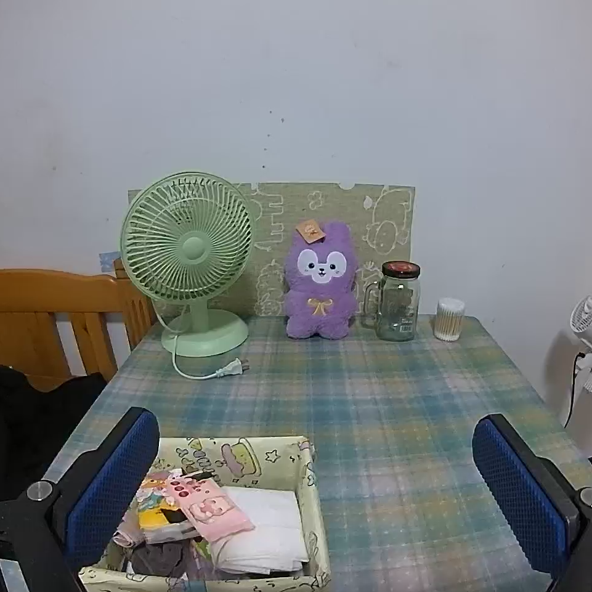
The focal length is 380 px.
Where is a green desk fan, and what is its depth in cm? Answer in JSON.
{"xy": [187, 229], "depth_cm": 54.1}
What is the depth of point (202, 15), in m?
0.570
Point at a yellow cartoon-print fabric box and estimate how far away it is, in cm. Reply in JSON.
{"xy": [266, 462], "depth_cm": 33.4}
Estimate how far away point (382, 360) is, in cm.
65.1
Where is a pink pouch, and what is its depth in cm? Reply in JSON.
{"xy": [204, 504], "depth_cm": 26.2}
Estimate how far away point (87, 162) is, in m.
0.673
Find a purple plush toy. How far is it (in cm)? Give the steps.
Pixel: (321, 304)
Edge pixels: (286, 280), (353, 280)
Span in the image = 353 - 286 = 67 px
Physical span ≈ 12.5 cm
Distance = focal length * physical span / span in the image = 380 * 12.5 / 67 = 70.9 cm
